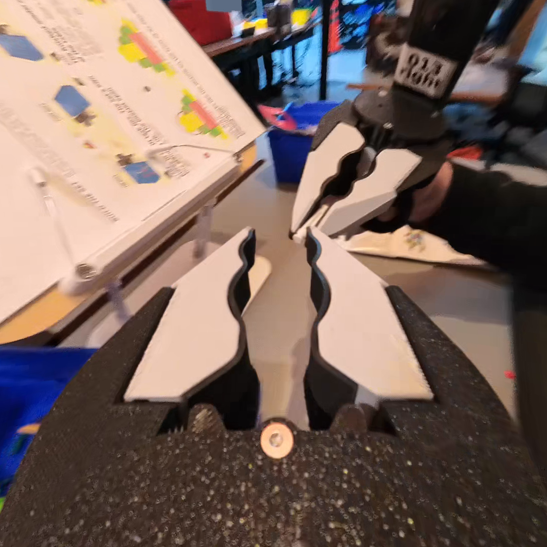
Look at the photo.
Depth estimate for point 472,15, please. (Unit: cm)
around 14.6 centimetres

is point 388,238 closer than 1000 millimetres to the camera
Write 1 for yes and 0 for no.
1

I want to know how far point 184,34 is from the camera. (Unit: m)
around 0.328 metres

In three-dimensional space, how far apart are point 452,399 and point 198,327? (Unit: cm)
around 6.4 centimetres

